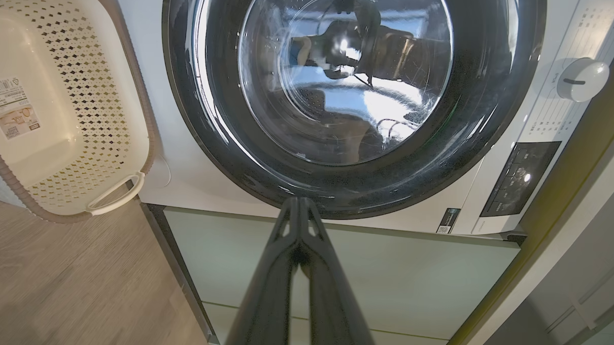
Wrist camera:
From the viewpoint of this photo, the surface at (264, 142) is 424 mm away.
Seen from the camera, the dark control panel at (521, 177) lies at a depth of 410 mm.
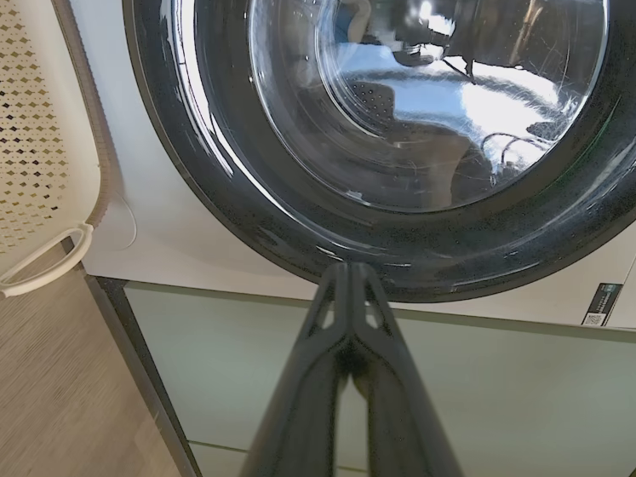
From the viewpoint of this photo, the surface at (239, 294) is 574 mm away.
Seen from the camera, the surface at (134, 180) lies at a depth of 497 mm.
